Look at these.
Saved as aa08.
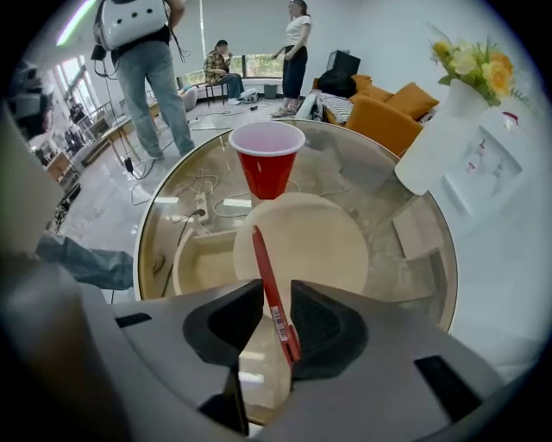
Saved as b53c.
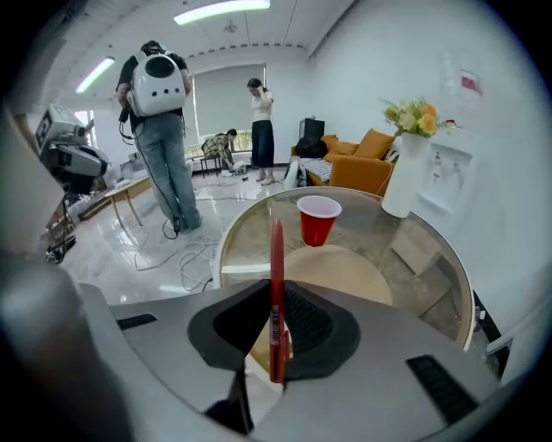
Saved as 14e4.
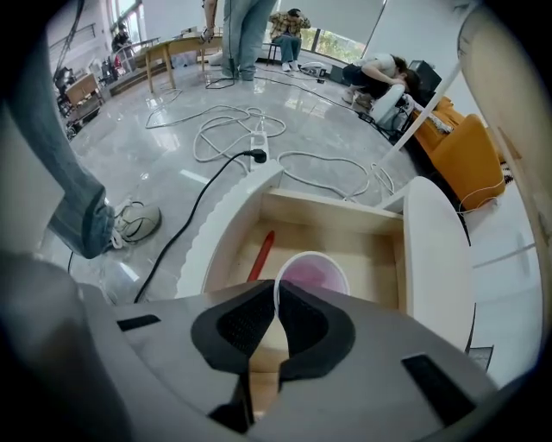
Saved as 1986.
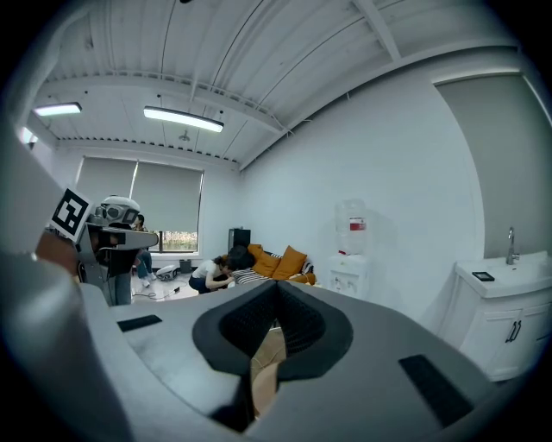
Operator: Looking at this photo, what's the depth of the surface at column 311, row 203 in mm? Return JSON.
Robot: {"answer_mm": 1608}
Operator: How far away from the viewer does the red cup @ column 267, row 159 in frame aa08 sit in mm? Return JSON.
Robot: {"answer_mm": 125}
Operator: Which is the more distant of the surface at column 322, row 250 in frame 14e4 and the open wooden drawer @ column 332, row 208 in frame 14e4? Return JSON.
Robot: {"answer": "surface at column 322, row 250 in frame 14e4"}
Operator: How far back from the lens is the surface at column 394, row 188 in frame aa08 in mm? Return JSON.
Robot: {"answer_mm": 294}
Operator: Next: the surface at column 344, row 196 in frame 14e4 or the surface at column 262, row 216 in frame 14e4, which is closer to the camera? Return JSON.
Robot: {"answer": "surface at column 262, row 216 in frame 14e4"}
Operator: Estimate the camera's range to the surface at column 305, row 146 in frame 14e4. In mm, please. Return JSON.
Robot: {"answer_mm": 458}
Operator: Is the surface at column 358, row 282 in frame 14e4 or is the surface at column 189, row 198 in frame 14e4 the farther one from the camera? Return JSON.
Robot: {"answer": "surface at column 189, row 198 in frame 14e4"}
